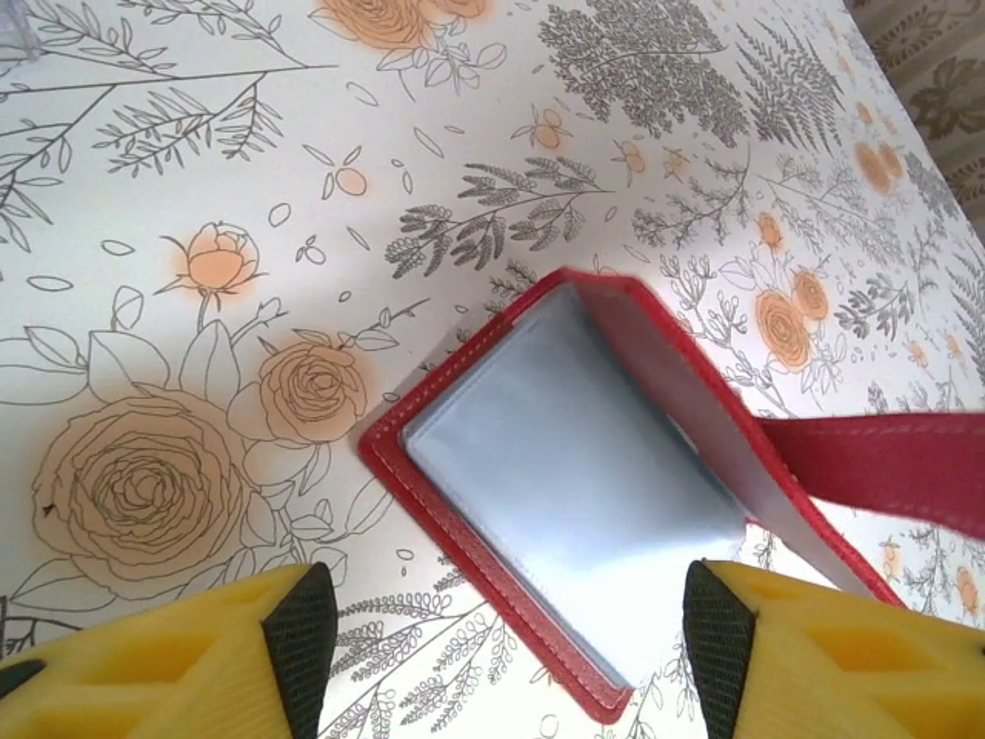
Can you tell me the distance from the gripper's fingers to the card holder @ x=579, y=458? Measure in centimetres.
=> 8.4 centimeters away.
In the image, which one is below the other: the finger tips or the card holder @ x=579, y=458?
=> In the image, the finger tips are below the card holder @ x=579, y=458.
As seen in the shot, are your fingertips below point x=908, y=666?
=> No.
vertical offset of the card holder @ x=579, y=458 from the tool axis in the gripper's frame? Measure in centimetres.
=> The gripper should go 2.7 centimeters down.
